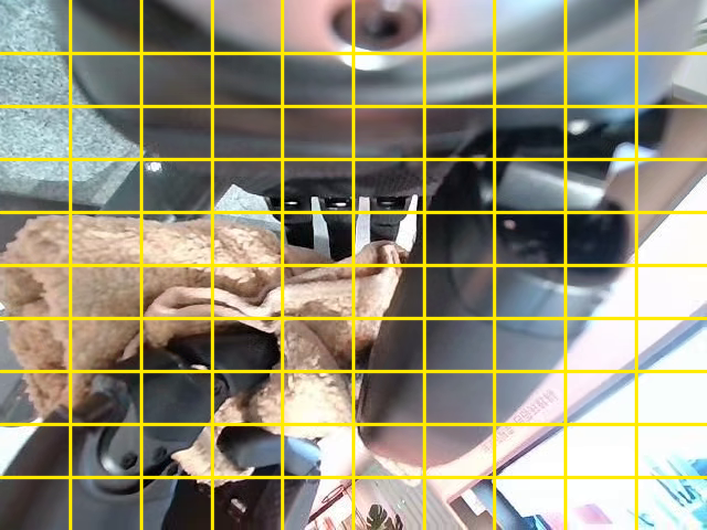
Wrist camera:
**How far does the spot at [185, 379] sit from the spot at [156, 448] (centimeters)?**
Around 1.7cm

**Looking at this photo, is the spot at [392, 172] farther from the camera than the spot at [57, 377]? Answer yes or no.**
No

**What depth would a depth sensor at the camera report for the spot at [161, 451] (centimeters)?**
Around 8.2cm

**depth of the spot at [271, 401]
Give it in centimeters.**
Around 10.2cm

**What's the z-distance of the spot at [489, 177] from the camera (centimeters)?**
Around 5.4cm

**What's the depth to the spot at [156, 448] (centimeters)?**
Around 8.0cm

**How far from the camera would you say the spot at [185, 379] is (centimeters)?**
Around 8.5cm

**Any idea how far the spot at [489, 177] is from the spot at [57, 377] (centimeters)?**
Around 14.9cm

